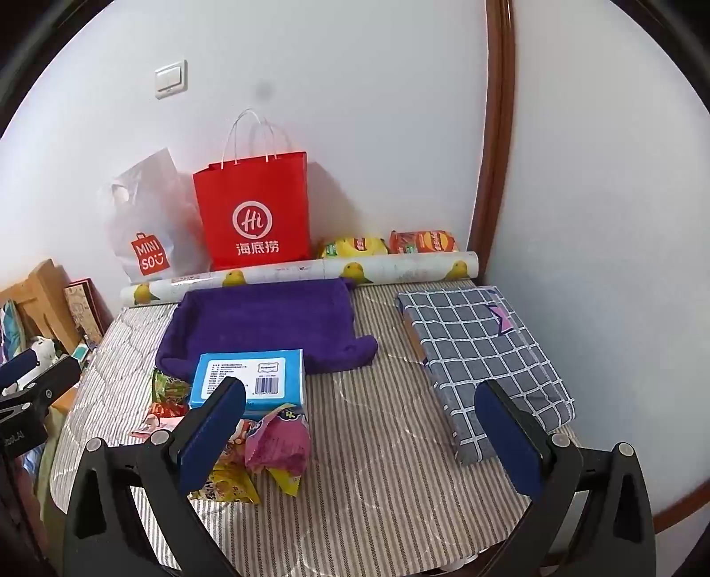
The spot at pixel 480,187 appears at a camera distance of 651 mm.
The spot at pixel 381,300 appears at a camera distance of 564 mm.
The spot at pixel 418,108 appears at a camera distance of 518 mm.
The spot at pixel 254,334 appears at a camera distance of 464 mm.
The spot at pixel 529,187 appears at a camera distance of 512 mm.
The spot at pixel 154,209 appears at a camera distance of 408 mm.
